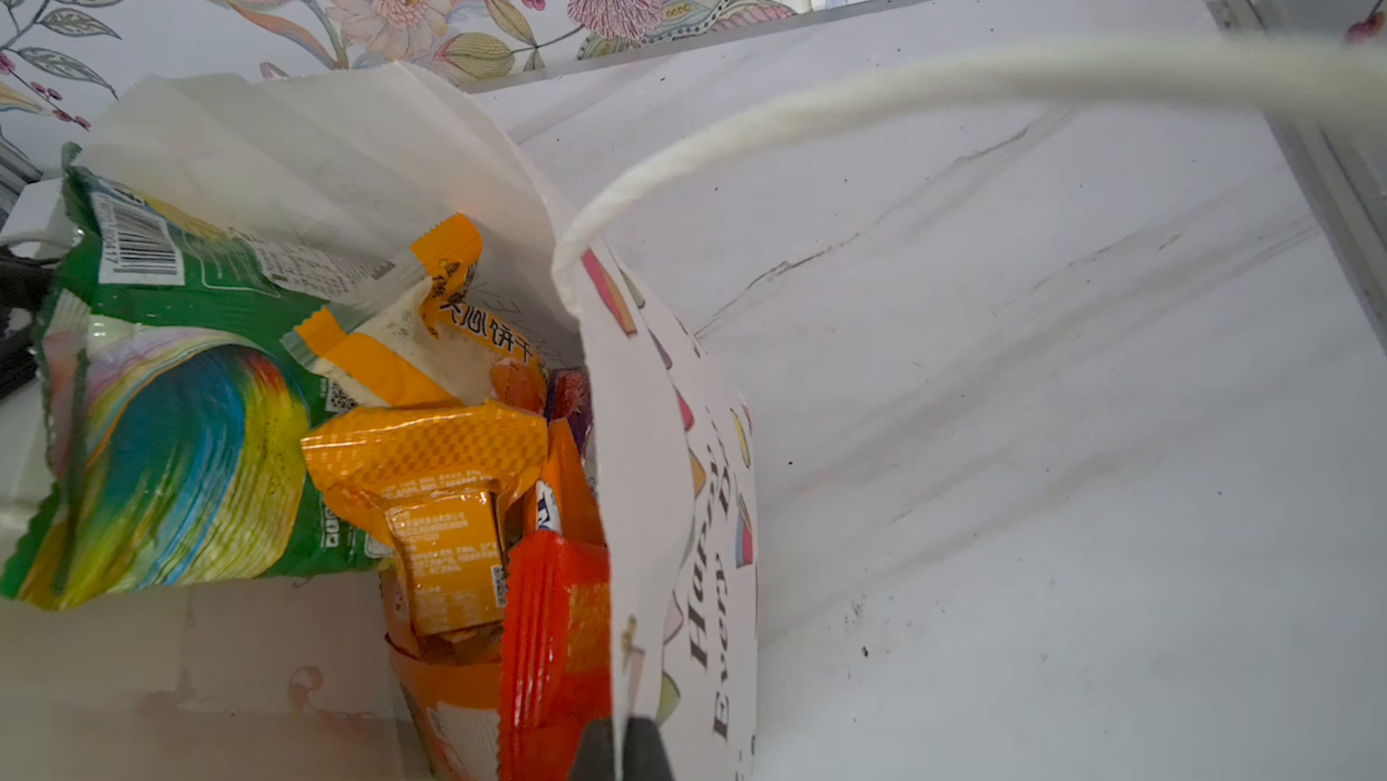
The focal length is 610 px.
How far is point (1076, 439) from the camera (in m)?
0.327
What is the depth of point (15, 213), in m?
0.668
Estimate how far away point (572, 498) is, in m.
0.185
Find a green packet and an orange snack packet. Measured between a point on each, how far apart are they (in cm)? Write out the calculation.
Green packet: at (181, 404), depth ≈ 16.1 cm
Orange snack packet: at (425, 476), depth ≈ 18.1 cm
Gap across the image ≈ 6.1 cm
Depth gap = 18.1 − 16.1 = 2.0 cm
Distance = √(gap across the image² + depth gap²) = √(6.1² + 2.0²) = 6.4 cm
